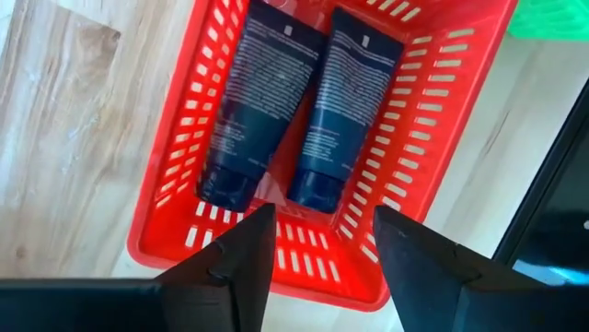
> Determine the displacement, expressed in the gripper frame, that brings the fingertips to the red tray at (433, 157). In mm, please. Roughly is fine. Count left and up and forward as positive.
[-52, 14, 33]
